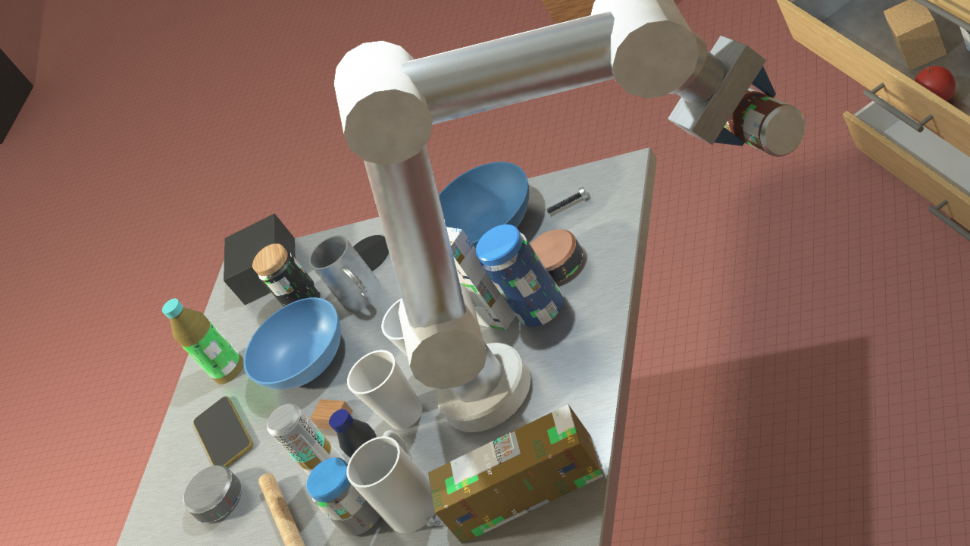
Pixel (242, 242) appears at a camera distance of 252cm.
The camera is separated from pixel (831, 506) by 246cm.
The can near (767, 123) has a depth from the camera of 181cm.
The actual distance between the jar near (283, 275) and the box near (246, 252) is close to 16cm.
